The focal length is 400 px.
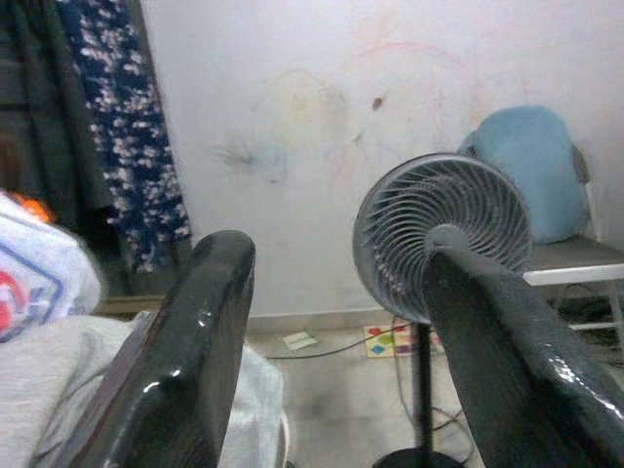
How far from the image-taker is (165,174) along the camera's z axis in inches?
46.72

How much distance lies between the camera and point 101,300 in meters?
0.454

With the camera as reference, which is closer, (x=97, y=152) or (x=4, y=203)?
(x=4, y=203)

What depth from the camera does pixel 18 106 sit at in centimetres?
80.7

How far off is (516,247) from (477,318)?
1.938ft

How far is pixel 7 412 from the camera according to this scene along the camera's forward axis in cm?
21.4

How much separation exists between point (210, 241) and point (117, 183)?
94.7 centimetres

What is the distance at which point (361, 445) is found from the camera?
1.074 m

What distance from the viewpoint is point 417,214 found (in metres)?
0.595

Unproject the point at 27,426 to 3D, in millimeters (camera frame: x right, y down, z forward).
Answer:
(-157, 106, 214)

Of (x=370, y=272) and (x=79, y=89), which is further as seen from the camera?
(x=79, y=89)

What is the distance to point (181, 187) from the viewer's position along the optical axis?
1484 mm

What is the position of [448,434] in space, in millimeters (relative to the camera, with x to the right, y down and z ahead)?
(372, 557, 1082)

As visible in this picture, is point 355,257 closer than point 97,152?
Yes

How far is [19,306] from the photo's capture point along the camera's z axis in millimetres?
310

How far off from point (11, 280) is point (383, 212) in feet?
1.490

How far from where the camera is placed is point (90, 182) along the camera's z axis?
0.869 m

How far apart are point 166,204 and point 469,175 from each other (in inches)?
35.79

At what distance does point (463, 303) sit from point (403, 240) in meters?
0.532

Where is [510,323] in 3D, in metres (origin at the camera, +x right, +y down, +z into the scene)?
(0.032, 0.015, 0.064)

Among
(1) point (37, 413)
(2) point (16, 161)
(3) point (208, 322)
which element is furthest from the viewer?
(2) point (16, 161)

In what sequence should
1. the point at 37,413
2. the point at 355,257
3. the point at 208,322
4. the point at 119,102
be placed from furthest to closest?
the point at 119,102
the point at 355,257
the point at 37,413
the point at 208,322

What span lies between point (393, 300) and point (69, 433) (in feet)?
1.543
